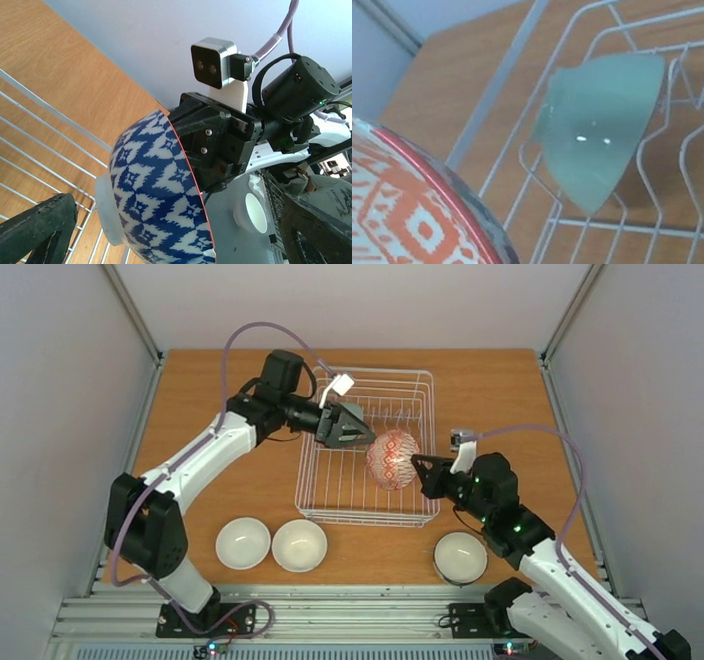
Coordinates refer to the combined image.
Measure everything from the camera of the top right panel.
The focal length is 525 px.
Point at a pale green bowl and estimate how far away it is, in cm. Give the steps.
Pixel: (598, 125)
Edges: (566, 195), (615, 55)
Span in pixels = √((615 - 566)² + (195 - 55)²) = 148 px
True span ≈ 9.8 cm
Distance from the camera = focal length × true span / span in pixels = 525 × 9.8 / 148 = 34.8 cm
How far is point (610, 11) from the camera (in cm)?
57.8
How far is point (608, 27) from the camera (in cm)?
56.2
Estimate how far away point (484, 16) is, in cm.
79.4
